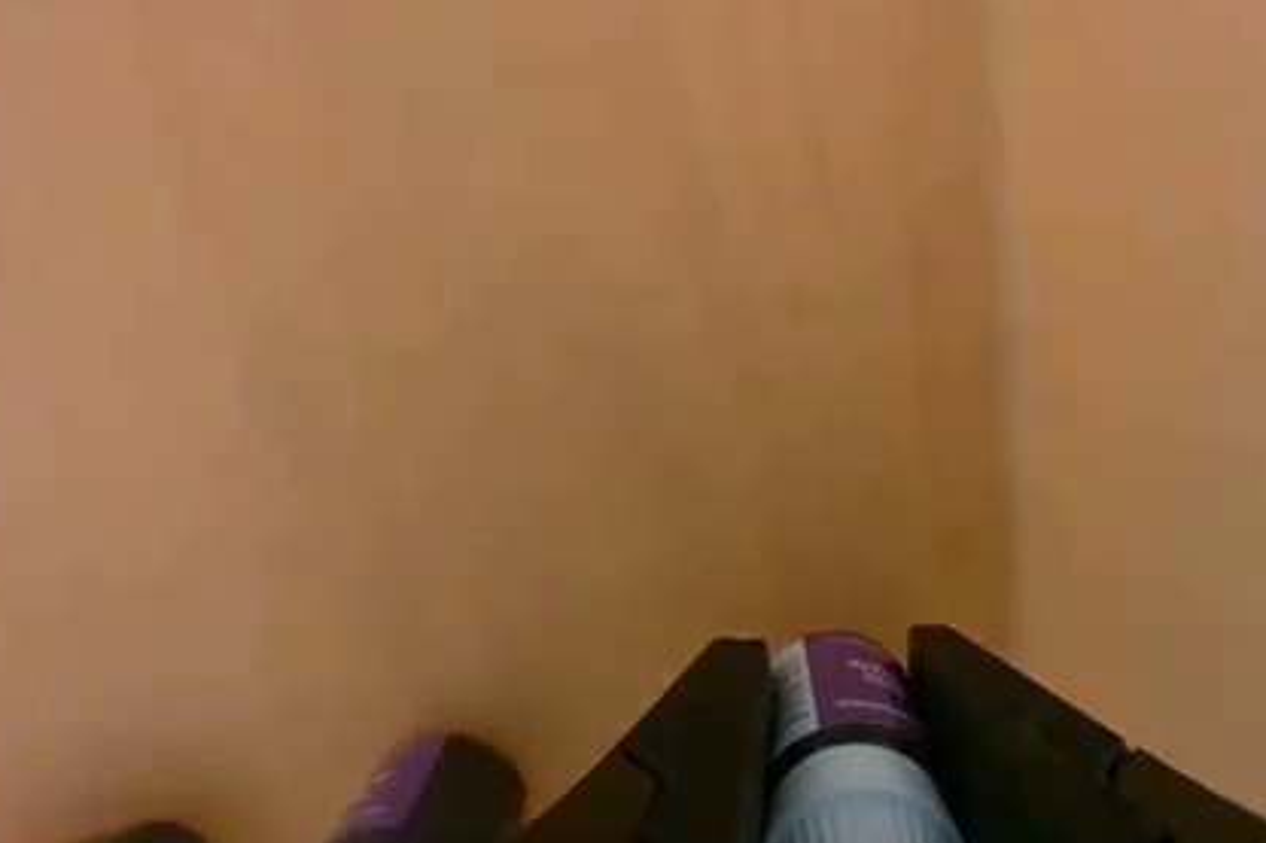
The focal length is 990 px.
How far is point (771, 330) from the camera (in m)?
0.108
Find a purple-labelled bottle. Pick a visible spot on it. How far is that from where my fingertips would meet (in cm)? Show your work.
Where the fingertips would meet: at (833, 662), depth ≈ 10.9 cm
Purple-labelled bottle: at (436, 811), depth ≈ 10.9 cm
Ahead = object depth - fingertip depth = 10.9 - 10.9 = 0.0 cm
Right of the fingertips ≈ -4.4 cm
Down from the fingertips ≈ 1.7 cm
Distance = √(ahead² + right² + down²) = √(0.0² + (-4.4)² + 1.7²) = 4.7 cm
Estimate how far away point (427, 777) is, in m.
0.112
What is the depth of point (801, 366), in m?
0.109
